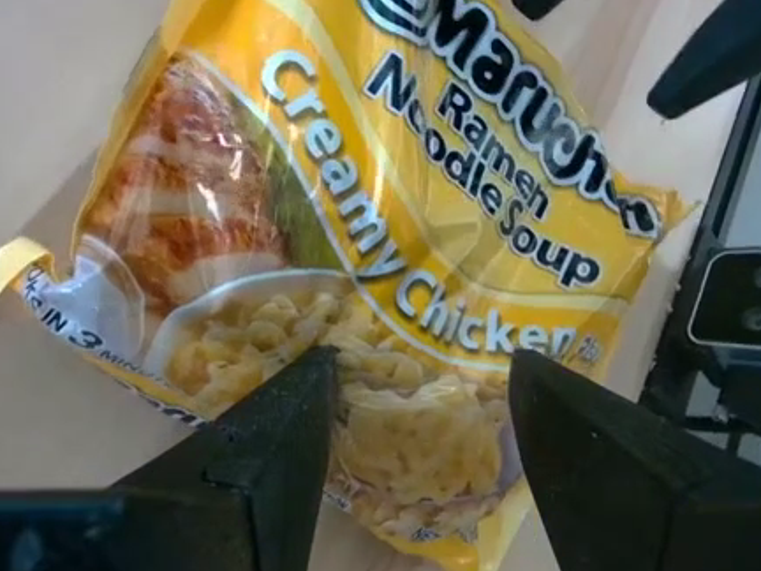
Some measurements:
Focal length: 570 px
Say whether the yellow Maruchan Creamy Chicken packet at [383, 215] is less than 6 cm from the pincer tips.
Yes
